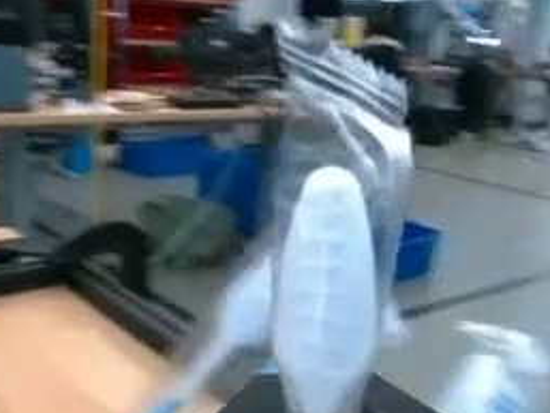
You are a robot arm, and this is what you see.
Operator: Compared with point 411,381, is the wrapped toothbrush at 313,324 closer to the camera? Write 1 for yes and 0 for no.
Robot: 1
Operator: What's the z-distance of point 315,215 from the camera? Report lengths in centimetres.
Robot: 10.2 centimetres
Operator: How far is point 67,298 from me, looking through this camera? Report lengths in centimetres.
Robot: 56.4 centimetres
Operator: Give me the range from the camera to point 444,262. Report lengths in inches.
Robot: 136.7 inches
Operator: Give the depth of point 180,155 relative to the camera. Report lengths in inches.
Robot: 160.5 inches
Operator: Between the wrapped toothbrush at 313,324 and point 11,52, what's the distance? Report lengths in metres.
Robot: 2.173 metres
